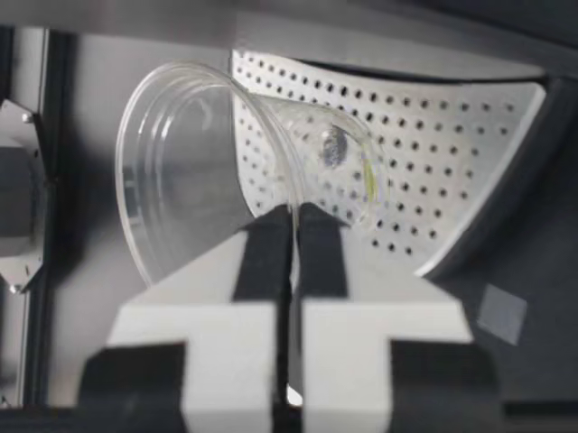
Q1. For my depth test, please say which of point (x=71, y=293) and point (x=528, y=136) is the farther object.
(a) point (x=528, y=136)
(b) point (x=71, y=293)
A1. (b) point (x=71, y=293)

Q2. Estimate the distance that separates point (x=71, y=293) and the tray seen at (x=433, y=153).
(a) 470 mm
(b) 300 mm
(c) 192 mm
A2. (a) 470 mm

Q3. Please estimate how far point (x=355, y=76) lies from point (x=382, y=227).
(a) 71 mm
(b) 35 mm
A3. (a) 71 mm

Q4. What distance is the tray seen at (x=433, y=153) from the camera at?
(a) 235 mm
(b) 502 mm
(c) 110 mm
A4. (a) 235 mm

Q5. How far back from the lens is point (x=563, y=231)?
(a) 227 mm
(b) 137 mm
A5. (a) 227 mm

Q6. Along the viewing direction, how far away is point (x=382, y=227)?
(a) 32 mm
(b) 126 mm
(c) 63 mm
(d) 252 mm
A6. (d) 252 mm

